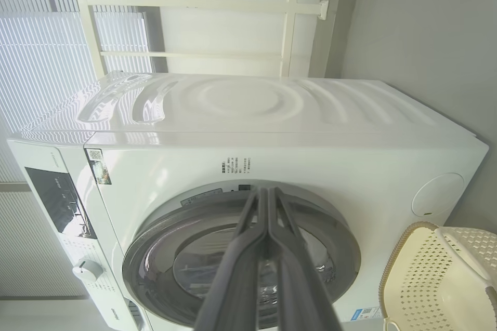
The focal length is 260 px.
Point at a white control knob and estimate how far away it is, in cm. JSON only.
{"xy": [87, 270], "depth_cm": 58.4}
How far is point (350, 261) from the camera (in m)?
0.52
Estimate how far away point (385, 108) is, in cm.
60.7
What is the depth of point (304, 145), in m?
0.42
